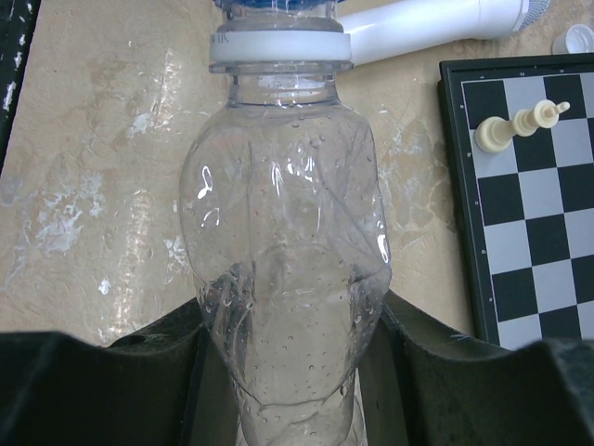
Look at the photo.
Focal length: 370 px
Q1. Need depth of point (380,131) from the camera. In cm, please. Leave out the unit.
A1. 27.2

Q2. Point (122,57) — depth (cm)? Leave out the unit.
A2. 23.8

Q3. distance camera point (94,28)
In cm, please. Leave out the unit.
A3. 23.5

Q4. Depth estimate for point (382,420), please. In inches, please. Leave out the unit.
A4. 3.6

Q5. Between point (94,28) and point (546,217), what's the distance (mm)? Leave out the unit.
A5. 346

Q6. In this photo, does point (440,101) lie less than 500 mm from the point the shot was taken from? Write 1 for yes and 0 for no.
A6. 1

